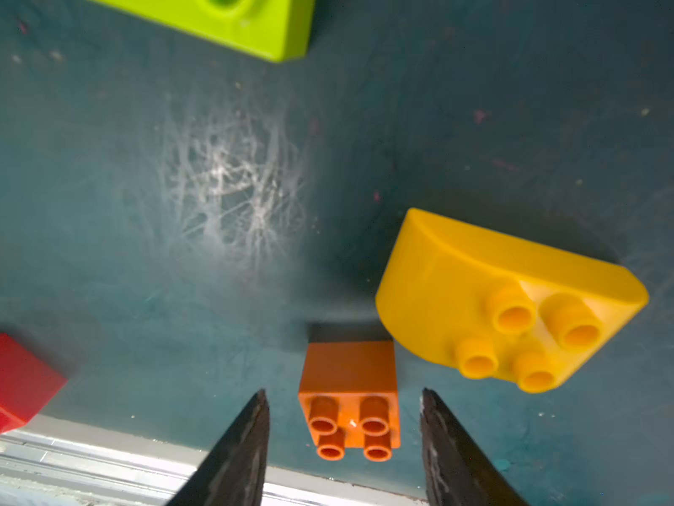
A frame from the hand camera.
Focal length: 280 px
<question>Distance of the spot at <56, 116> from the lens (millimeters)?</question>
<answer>Approximately 71 mm.</answer>
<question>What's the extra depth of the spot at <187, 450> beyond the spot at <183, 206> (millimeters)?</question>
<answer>86 mm more distance.</answer>
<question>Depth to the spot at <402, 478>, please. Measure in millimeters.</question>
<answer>It's 159 mm away.</answer>
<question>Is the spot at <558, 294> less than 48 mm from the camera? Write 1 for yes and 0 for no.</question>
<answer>0</answer>
